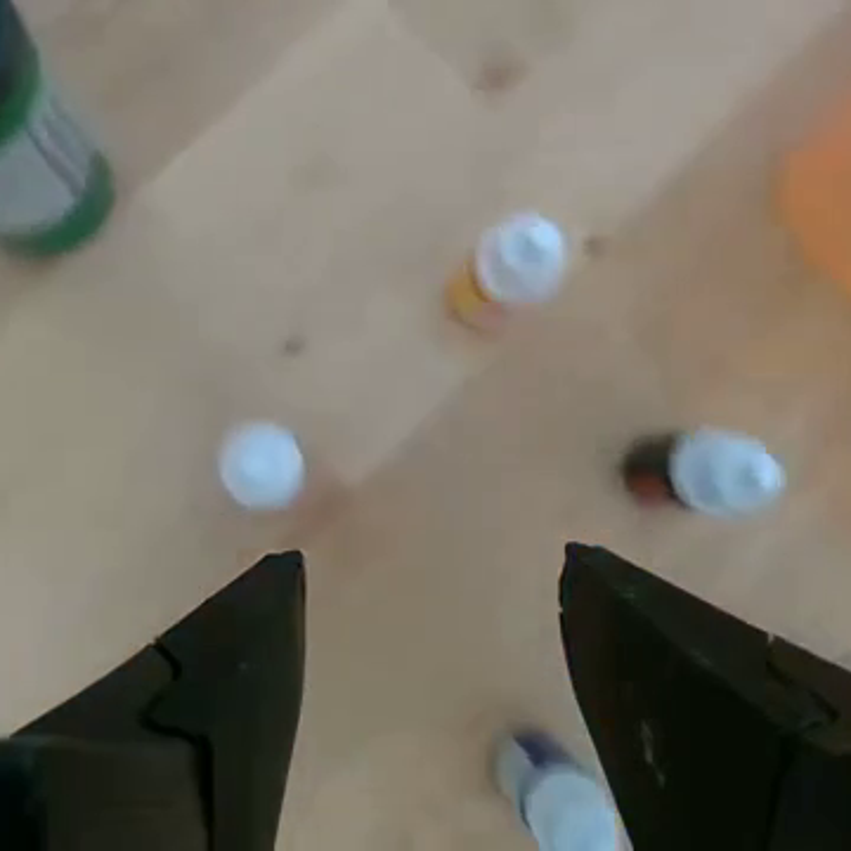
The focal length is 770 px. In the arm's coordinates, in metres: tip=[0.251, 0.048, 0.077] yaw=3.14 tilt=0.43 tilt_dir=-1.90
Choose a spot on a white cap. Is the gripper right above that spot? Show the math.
White cap: at (261, 464)
Going straight down, the gripper lands at: (348, 529)
Gap right in the picture ≈ -0.022 m
Gap up in the picture ≈ 0.016 m
Picture right, in the arm's axes = (cos(yaw), sin(yaw)) = (cos(3.14), sin(3.14)) = (-1.000, 0.002)
Picture up, in the arm's axes = (-sin(yaw), cos(yaw)) = (-0.002, -1.000)
Move = gap right × picture right + gap up × picture up = -0.022 × (-1.000, 0.002) + 0.016 × (-0.002, -1.000) = (0.022, -0.016) m
Target = tip + move = (0.251, 0.048) + (0.022, -0.016) = (0.273, 0.032) m
Length of the move = √(0.022² + (-0.016)²) = 0.027 m
Lined up (within 0.02 m)? 0.027 ≥ 0.02, so no
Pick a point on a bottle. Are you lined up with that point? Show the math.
Bottle: at (551, 793)
Going straight down, the gripper lands at: (348, 529)
Gap right in the picture ≈ 0.042 m
Gap up in the picture ≈ -0.058 m
Picture right, in the arm's axes = (cos(yaw), sin(yaw)) = (cos(3.14), sin(3.14)) = (-1.000, 0.002)
Picture up, in the arm's axes = (-sin(yaw), cos(yaw)) = (-0.002, -1.000)
Move = gap right × picture right + gap up × picture up = 0.042 × (-1.000, 0.002) + (-0.058) × (-0.002, -1.000) = (-0.042, 0.058) m
Target = tip + move = (0.251, 0.048) + (-0.042, 0.058) = (0.209, 0.106) m
Length of the move = √((-0.042)² + 0.058²) = 0.072 m
Lined up (within 0.02 m)? 0.072 ≥ 0.02, so no
